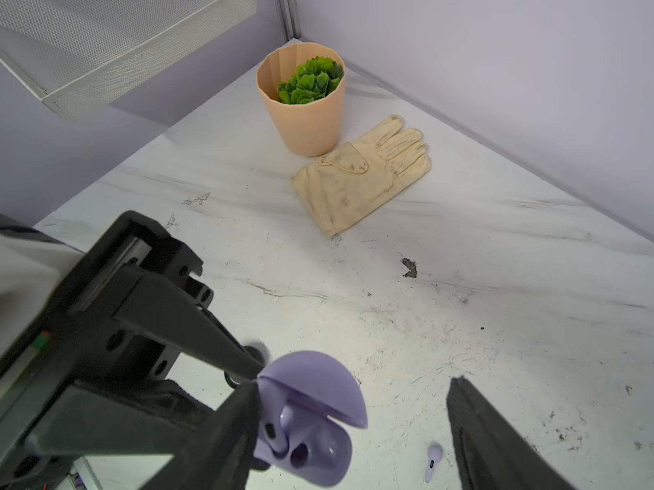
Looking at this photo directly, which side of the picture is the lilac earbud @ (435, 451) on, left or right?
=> Right.
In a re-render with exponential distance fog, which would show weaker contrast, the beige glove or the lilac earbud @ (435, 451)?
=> The beige glove.
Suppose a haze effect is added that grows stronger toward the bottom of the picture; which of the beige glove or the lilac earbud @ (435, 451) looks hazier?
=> The lilac earbud.
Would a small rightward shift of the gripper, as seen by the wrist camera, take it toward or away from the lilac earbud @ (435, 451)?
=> Toward.
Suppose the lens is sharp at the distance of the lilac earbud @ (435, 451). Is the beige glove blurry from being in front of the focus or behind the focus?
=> Behind the focus.
